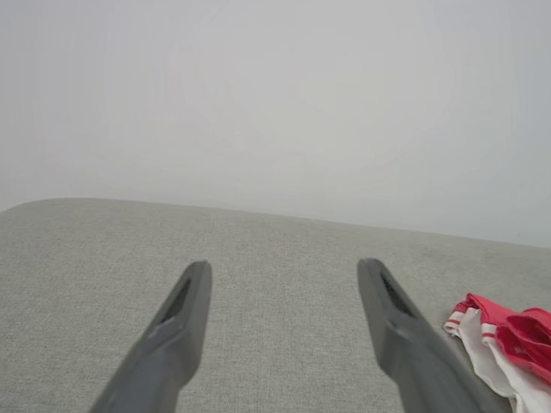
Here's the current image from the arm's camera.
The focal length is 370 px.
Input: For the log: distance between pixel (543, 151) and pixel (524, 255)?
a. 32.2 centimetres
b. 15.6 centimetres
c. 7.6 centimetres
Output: a. 32.2 centimetres
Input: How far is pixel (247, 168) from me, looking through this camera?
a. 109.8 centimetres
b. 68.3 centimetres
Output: b. 68.3 centimetres
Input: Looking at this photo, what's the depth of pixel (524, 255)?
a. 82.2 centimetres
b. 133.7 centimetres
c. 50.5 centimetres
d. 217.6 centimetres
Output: c. 50.5 centimetres
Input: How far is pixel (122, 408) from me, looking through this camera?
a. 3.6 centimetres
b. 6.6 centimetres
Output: b. 6.6 centimetres
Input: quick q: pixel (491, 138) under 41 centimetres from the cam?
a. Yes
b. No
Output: b. No
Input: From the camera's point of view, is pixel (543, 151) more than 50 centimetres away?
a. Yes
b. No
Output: a. Yes
